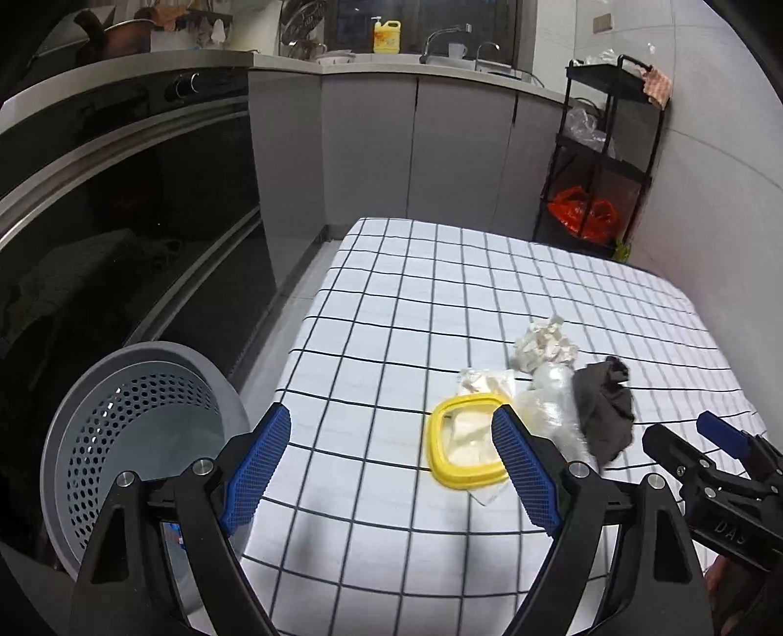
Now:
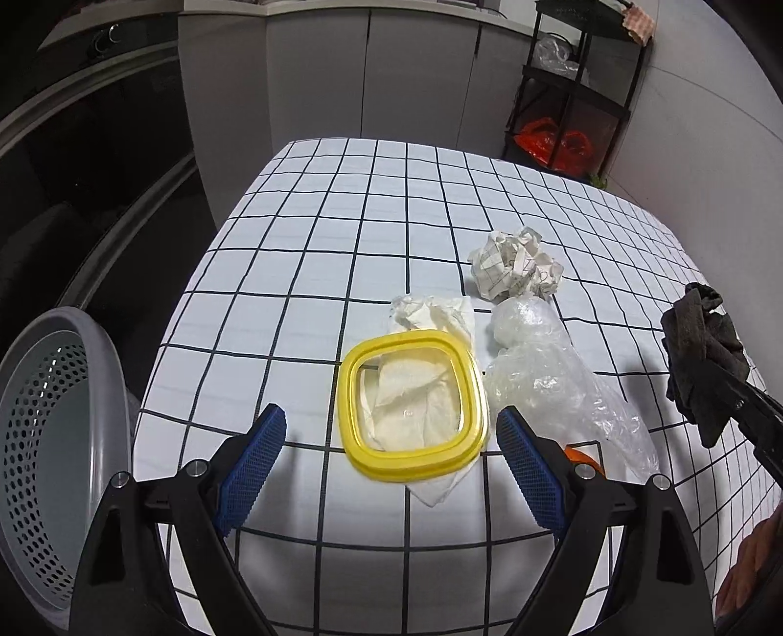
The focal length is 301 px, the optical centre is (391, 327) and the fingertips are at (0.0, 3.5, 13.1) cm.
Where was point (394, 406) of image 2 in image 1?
[463, 441]
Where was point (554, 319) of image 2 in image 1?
[565, 377]
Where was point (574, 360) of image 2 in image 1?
[572, 402]
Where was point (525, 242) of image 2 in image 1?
[553, 331]
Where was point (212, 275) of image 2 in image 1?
[318, 338]
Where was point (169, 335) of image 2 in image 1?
[286, 383]
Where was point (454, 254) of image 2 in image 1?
[501, 335]
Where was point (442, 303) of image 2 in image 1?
[494, 375]
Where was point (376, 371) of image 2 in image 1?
[450, 418]
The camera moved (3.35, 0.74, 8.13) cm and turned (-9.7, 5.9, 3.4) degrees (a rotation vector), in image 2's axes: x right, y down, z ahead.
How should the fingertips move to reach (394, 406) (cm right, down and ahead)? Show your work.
Match in image 1: (463, 441)
Lens distortion: too large to triangulate
Depth ≈ 13.7 cm
Right of the camera = (x - centre x) · depth / focal length = (394 - 391) · 13.7 / 301 = 0.1 cm
Down from the camera = (y - centre y) · depth / focal length = (406 - 327) · 13.7 / 301 = 3.6 cm
From the fingertips = (right, down, depth) - fingertips = (0.1, 3.6, 13.7) - (0.0, 3.5, 13.1) = (0.1, 0.1, 0.6) cm
Between the fingers? maybe
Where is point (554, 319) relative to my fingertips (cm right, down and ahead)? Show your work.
Match in image 1: (565, 377)
Lens distortion: too large to triangulate
Depth ≈ 15.2 cm
Right of the camera ≈ 9.2 cm
Down from the camera ≈ -0.5 cm
From the fingertips = (right, down, depth) - fingertips = (9.2, -0.5, 15.2) - (0.0, 3.5, 13.1) = (9.2, -4.0, 2.1) cm
Between the fingers? no
